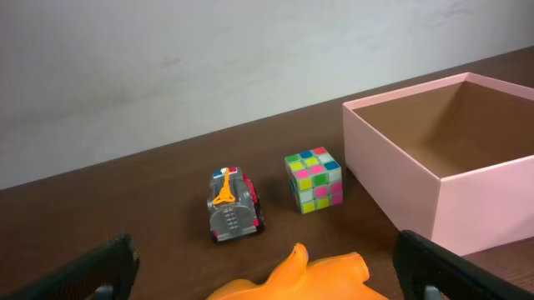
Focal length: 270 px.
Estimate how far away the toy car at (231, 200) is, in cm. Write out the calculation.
Physical size ≈ 8.3 cm
Endpoints: (224, 167), (239, 236)
Size in pixels = √((239 - 224)² + (236 - 167)²) = 71 px
Depth = focal length · physical size / size in pixels = 270 · 8.3 / 71 = 31.6 cm
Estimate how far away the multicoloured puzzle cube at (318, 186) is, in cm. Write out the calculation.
Physical size ≈ 7.6 cm
Endpoints: (308, 151), (324, 207)
Size in pixels = √((324 - 308)² + (207 - 151)²) = 58 px
Depth = focal length · physical size / size in pixels = 270 · 7.6 / 58 = 35.4 cm
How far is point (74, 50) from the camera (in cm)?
50.1
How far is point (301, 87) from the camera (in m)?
0.631
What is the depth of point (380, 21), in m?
0.599
